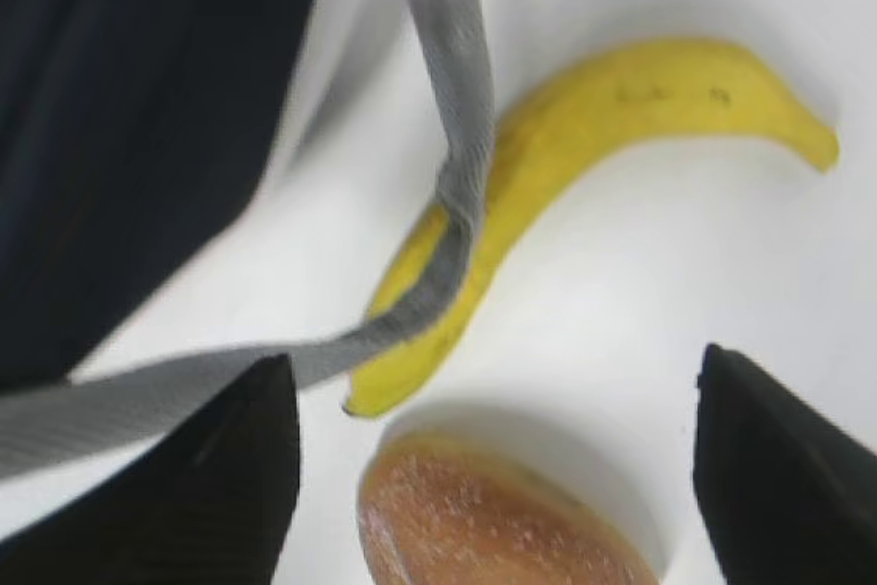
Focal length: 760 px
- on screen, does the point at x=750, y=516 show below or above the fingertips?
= below
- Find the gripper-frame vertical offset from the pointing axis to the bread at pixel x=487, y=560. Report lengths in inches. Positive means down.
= 5
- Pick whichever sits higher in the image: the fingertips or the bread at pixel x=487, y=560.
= the fingertips
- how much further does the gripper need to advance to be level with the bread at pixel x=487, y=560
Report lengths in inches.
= 3
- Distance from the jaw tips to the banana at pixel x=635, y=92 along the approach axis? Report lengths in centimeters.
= 17
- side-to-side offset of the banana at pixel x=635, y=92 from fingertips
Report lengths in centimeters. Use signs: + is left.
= -5
